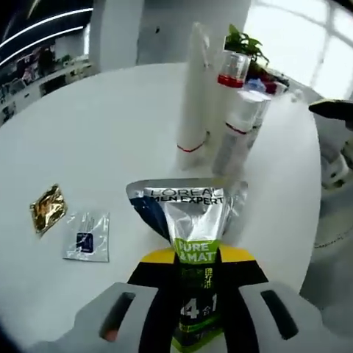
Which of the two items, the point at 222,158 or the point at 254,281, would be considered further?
the point at 222,158

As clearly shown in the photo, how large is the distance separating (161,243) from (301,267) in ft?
0.607

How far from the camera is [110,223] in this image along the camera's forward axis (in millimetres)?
162

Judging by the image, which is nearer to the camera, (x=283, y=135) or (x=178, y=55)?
(x=283, y=135)

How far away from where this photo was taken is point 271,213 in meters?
0.184

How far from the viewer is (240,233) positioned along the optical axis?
164 millimetres

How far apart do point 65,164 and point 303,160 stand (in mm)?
501

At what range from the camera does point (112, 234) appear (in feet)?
0.505

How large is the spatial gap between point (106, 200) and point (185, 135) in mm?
129

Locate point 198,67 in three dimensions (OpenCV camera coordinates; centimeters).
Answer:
(1.8, -10.6, 12.3)

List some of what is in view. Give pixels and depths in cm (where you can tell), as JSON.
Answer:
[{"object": "gold sachet", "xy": [48, 209]}, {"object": "white table", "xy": [82, 132], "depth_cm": 28.0}, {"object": "tall white tube", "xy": [194, 96], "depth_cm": 14.9}, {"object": "clear sachet", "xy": [86, 237]}, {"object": "red collar", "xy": [230, 82], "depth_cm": 16.2}, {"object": "small clear-capped bottle", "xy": [234, 136]}]

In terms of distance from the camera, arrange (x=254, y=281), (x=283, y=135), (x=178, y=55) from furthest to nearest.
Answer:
(x=178, y=55) > (x=283, y=135) > (x=254, y=281)

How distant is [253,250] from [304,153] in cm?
33.1

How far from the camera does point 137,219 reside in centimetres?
16.9

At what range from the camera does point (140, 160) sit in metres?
0.232

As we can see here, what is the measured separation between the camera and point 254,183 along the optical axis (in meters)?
0.220

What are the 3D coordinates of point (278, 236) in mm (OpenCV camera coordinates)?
(131, 78, 160)

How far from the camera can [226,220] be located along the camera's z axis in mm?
116
